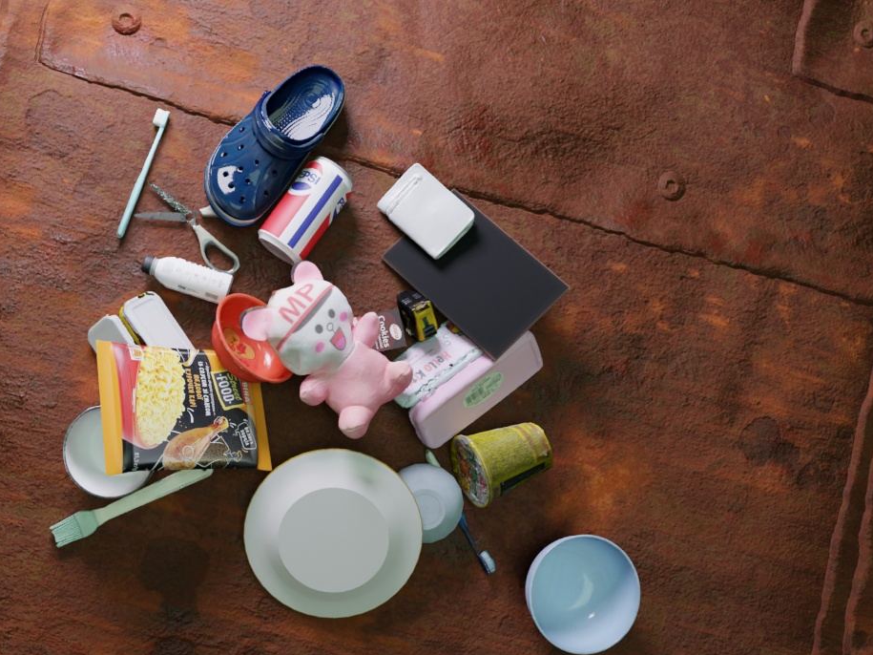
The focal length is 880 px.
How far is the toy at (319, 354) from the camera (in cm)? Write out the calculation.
Endpoints: (248, 309), (364, 435)
Actual size ≈ 21.4 cm
Apparent size = sqrt((364 - 248)^2 + (435 - 309)^2) = 171 px
Depth = focal length * actual size / apparent size = 880 * 21.4 / 171 = 110.1 cm
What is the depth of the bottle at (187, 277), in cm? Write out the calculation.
Endpoints: (141, 263), (229, 291)
Actual size ≈ 11.9 cm
Apparent size = sqrt((229 - 141)^2 + (291 - 263)^2) = 92 px
Depth = focal length * actual size / apparent size = 880 * 11.9 / 92 = 113.8 cm
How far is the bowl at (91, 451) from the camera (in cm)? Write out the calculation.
Endpoints: (73, 420), (130, 493)
Actual size ≈ 11.6 cm
Apparent size = sqrt((130 - 73)^2 + (493 - 420)^2) = 93 px
Depth = focal length * actual size / apparent size = 880 * 11.6 / 93 = 109.8 cm
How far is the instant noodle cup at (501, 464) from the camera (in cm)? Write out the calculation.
Endpoints: (454, 473), (552, 454)
Actual size ≈ 13.2 cm
Apparent size = sqrt((552 - 454)^2 + (473 - 454)^2) = 100 px
Depth = focal length * actual size / apparent size = 880 * 13.2 / 100 = 116.2 cm
